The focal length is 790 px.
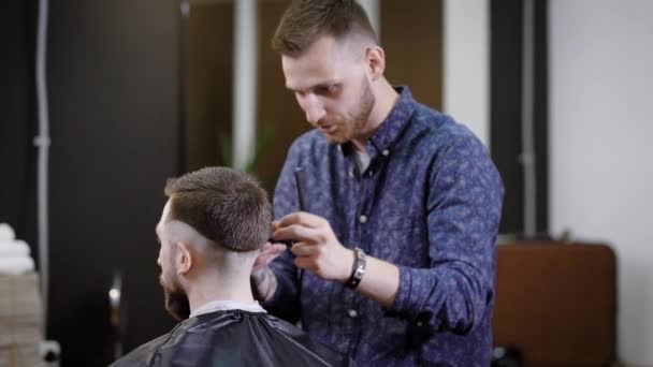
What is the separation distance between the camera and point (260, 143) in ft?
16.5

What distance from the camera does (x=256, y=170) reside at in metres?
5.31

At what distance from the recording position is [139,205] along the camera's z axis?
9.34ft

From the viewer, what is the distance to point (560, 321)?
14.6 ft

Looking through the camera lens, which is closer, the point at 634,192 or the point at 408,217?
the point at 408,217

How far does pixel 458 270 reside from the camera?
162 cm

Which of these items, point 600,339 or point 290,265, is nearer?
point 290,265

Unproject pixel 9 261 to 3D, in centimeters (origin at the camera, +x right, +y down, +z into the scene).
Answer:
(-89, 22, 222)

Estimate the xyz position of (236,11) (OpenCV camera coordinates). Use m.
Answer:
(-0.65, -1.25, 5.69)

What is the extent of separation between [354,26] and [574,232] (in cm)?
380

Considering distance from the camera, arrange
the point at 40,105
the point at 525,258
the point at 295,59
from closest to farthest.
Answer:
the point at 295,59, the point at 40,105, the point at 525,258

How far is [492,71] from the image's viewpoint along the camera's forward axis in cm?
538

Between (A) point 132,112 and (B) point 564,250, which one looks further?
(B) point 564,250

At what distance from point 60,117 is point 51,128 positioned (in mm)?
50

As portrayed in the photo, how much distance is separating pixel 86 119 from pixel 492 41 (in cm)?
337

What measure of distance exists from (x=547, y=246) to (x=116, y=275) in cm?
261

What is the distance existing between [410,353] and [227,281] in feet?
1.46

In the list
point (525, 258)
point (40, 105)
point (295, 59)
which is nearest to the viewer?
point (295, 59)

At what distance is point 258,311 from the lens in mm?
1688

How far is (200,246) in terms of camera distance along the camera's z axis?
5.26ft

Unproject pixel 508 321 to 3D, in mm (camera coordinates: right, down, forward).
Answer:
(1028, 780, 4441)

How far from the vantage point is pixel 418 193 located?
1.79 m

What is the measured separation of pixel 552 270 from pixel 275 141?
2.17 meters
